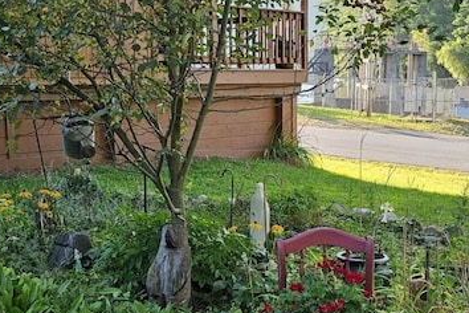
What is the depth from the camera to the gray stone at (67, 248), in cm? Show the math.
Edges: (50, 251), (90, 251)
Physical size across the view ~ 24.5 cm
Apparent size = 90 - 50 = 40 px
Focal length ~ 690 px
Depth = focal length * physical size / apparent size = 690 * 24.5 / 40 = 422.6 cm
